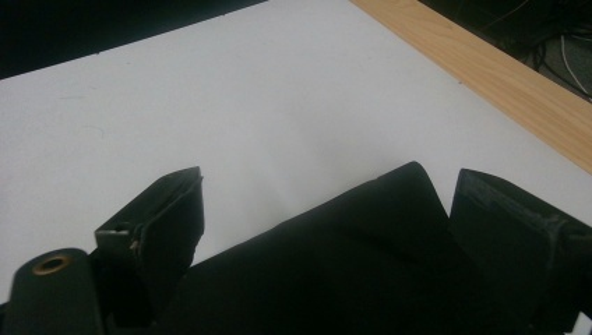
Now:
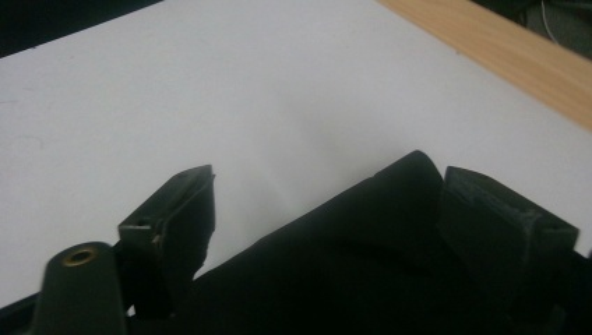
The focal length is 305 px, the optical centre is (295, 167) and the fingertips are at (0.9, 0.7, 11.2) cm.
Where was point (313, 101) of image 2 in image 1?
[324, 115]
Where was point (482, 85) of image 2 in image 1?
[479, 112]
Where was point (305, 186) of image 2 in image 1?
[307, 187]
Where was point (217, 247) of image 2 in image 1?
[223, 235]
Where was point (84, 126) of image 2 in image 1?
[137, 121]
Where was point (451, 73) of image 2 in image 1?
[452, 99]
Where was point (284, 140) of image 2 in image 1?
[292, 147]
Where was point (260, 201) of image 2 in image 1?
[263, 198]
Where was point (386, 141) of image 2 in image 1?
[386, 152]
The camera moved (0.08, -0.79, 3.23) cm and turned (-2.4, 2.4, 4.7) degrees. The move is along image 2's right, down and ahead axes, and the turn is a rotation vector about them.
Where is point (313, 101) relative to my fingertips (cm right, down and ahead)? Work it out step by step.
In image 1: (324, 115)
Lens distortion: small
With the camera's turn undone = (324, 115) rotated by (2.4, -2.4, -4.7) degrees = (306, 100)
Parallax in x = 306 − 313 = -7 px, too small to triangulate
Estimated depth ≈ 19.2 cm
Right of the camera = (x − centre x) × depth ÷ focal length = (313 − 295) × 19.2 ÷ 305 = 1.1 cm
Down from the camera = (y − centre y) × depth ÷ focal length = (101 − 167) × 19.2 ÷ 305 = -4.2 cm
Offset = (right, down, depth) − fingertips = (1.1, -4.2, 19.2) − (0.9, 0.7, 11.2) = (0.2, -4.9, 8.0) cm
Would the fingertips close on that exact spot? no
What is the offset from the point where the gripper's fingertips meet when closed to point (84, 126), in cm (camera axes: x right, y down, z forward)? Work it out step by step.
In image 1: (137, 121)
Lens distortion: small
With the camera's turn undone = (137, 121) rotated by (2.4, -2.4, -4.7) degrees = (115, 121)
Parallax in x = 115 − 84 = 31 px
Pixels from centre = 115 − 295 = -180 px
Depth = (focal length × move right − pixels from centre × move ahead) ÷ parallax = (305 × 0.08 − (-180) × 3.23) ÷ 31 = (24.4 − (-581.4)) ÷ 31 = 605.8 ÷ 31 = 19.5 cm
Right of the camera ≈ -13.7 cm
Down from the camera ≈ -2.6 cm
Offset = (right, down, depth) − fingertips = (-13.7, -2.6, 19.5) − (0.9, 0.7, 11.2) = (-14.6, -3.3, 8.3) cm
Would the fingertips close on that exact spot? no
